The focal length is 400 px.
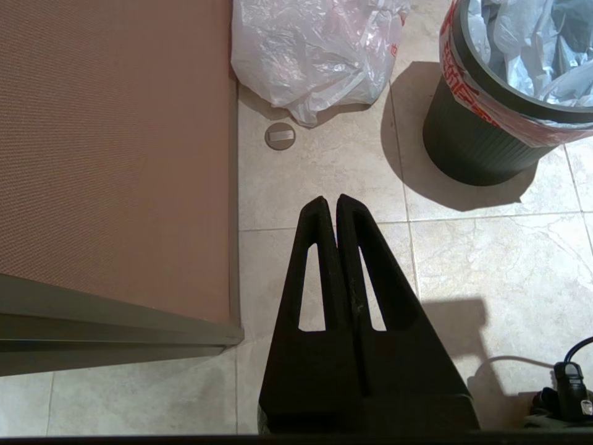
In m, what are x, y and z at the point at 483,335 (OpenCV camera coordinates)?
(0.302, 0.183, 0.645)

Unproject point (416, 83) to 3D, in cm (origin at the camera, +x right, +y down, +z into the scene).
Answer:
(23.0, -26.7, 77.3)

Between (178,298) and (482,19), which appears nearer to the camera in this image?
(178,298)

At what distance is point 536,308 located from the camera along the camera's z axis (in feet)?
2.142

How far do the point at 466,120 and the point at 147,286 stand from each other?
46.4 cm

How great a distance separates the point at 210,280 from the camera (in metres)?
0.520

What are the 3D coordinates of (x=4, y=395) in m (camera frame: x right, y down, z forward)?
(-0.477, 0.283, 0.645)

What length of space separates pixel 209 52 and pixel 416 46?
0.426 metres

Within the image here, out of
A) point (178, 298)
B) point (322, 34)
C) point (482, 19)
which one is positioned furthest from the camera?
point (322, 34)

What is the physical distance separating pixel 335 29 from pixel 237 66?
0.605 feet

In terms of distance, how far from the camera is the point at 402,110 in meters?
0.759

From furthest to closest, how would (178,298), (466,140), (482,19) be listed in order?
(466,140), (482,19), (178,298)

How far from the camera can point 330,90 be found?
27.98 inches

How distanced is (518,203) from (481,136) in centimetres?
21.3

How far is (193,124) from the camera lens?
0.481 metres

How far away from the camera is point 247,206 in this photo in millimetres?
725

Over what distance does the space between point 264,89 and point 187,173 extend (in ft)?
1.104

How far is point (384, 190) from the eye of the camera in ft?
2.353

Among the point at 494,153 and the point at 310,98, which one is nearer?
the point at 494,153

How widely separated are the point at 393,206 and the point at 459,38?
295mm

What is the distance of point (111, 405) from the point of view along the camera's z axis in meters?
0.635

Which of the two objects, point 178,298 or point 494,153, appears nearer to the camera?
point 178,298

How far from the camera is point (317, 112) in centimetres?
77.2
